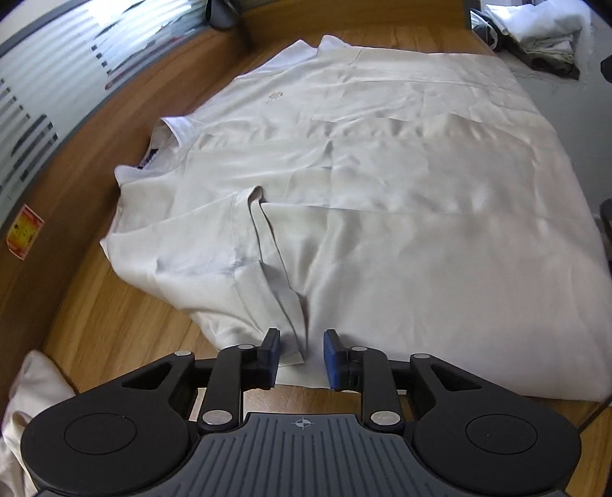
Range to point (534, 263)? Reply in plain English.
Answer: Close to 142 millimetres.
Find the distance between point (368, 279) and the camera. Reply in plain English.
Answer: Roughly 179 millimetres from the viewpoint.
Which one is more in the foreground, point (396, 92) or point (205, 302)? Reply in plain English.
Answer: I'd say point (205, 302).
How much further from the camera does point (292, 138) appear to be than point (339, 156)? Reply in plain English.
Answer: About 39 millimetres further away.
Taking 50 millimetres as the threshold, is point (231, 393) beyond it from the camera?
Answer: Yes
